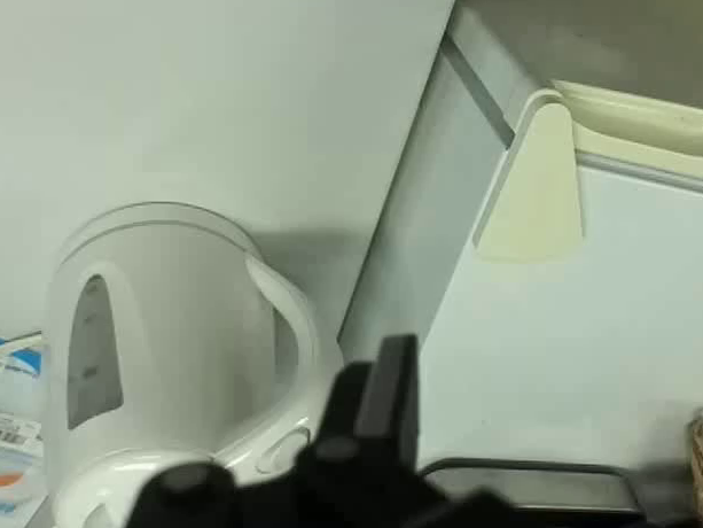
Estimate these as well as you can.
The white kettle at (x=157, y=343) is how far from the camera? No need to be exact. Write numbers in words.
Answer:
Fifty-five centimetres.
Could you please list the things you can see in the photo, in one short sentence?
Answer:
I can see a white kettle, a white appliance with a cream-coloured corner piece, a dark-rimmed tray-like item, some packaging, part of a woven item and a black gripper.
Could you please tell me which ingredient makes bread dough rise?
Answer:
Usually yeast
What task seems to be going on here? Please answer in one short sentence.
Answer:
The gripper seems to be reaching towards the white kettle, perhaps to grasp it.
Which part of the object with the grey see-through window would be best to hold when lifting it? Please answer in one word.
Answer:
Handle
